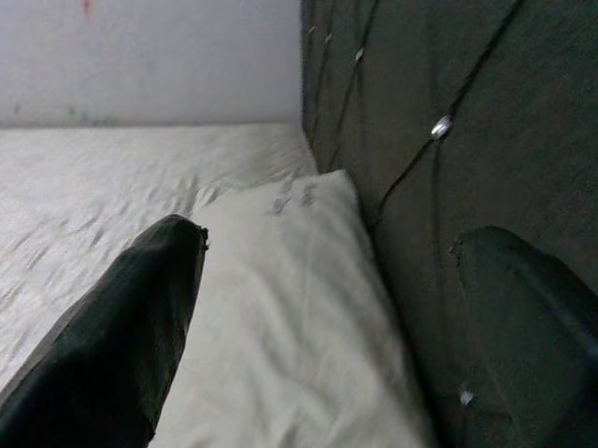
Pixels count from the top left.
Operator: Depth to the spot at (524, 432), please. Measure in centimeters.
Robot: Roughly 7.5 cm.
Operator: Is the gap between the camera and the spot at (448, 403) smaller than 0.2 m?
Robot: Nope
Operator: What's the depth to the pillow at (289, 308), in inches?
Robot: Close to 14.4 in.
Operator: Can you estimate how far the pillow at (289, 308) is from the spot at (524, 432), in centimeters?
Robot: I'd say 30.0 cm.
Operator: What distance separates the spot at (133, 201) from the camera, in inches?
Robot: About 35.7 in from the camera.
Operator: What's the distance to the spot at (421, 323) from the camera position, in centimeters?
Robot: It's 38.4 cm away.
